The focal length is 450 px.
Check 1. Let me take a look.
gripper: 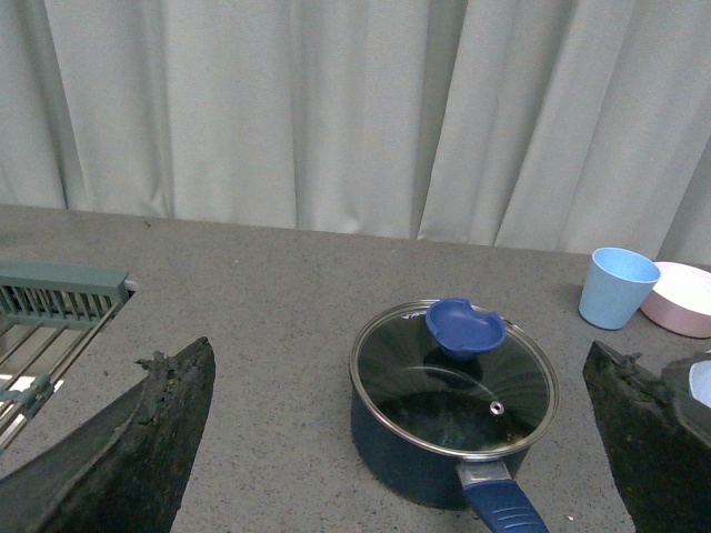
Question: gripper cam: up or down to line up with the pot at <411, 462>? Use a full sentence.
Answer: For pointing at the pot at <411, 462>, the required shift in the wrist image is down.

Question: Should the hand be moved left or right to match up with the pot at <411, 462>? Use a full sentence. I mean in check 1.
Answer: Horizontally, the pot at <411, 462> is offset from the gripper to the right.

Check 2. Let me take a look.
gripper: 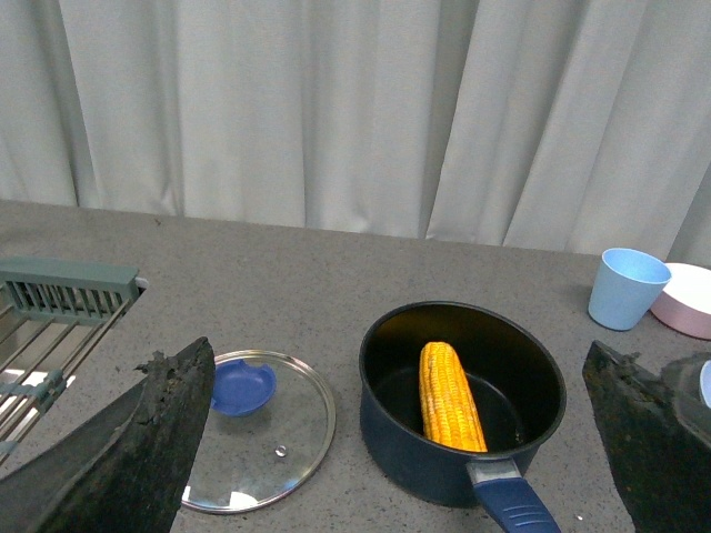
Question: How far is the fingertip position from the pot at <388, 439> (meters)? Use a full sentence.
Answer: The straight-line distance between the gripper tips and the pot at <388, 439> is 0.26 m.

